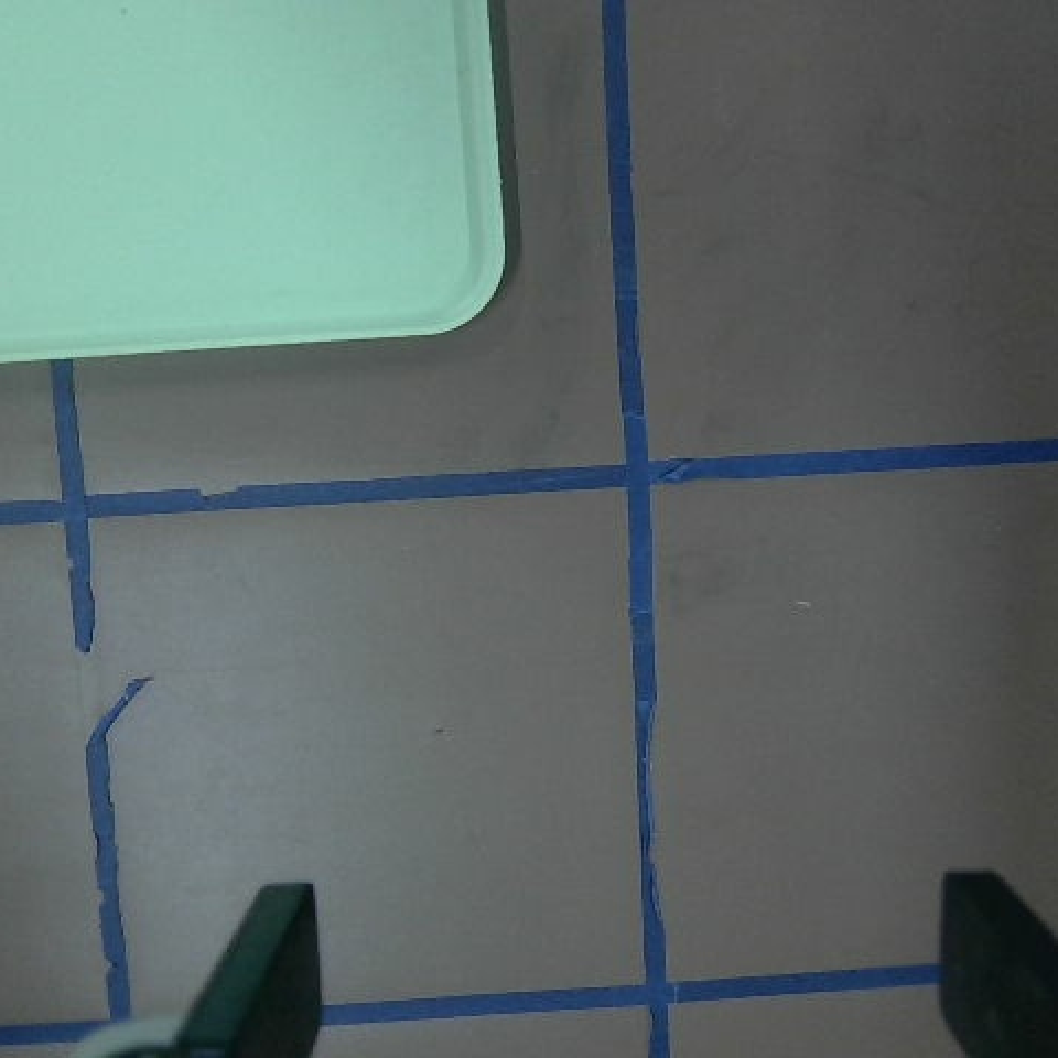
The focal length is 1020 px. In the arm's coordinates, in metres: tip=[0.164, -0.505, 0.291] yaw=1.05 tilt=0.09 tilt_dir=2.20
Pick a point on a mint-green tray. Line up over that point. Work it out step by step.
Mint-green tray: at (80, 177)
Going straight down, the gripper lands at: (557, 647)
Gap right in the picture ≈ -0.194 m
Gap up in the picture ≈ 0.206 m
Picture right, in the arm's axes = (cos(yaw), sin(yaw)) = (cos(1.05), sin(1.05)) = (0.498, 0.867)
Picture up, in the arm's axes = (-sin(yaw), cos(yaw)) = (-0.867, 0.498)
Move = gap right × picture right + gap up × picture up = -0.194 × (0.498, 0.867) + 0.206 × (-0.867, 0.498) = (-0.275, -0.066) m
Goal = tip + move = (0.164, -0.505) + (-0.275, -0.066) = (-0.111, -0.571) m
Distance to move = √((-0.275)² + (-0.066)²) = 0.283 m
Lined up already (within 0.02 m)? 0.283 ≥ 0.02, so no
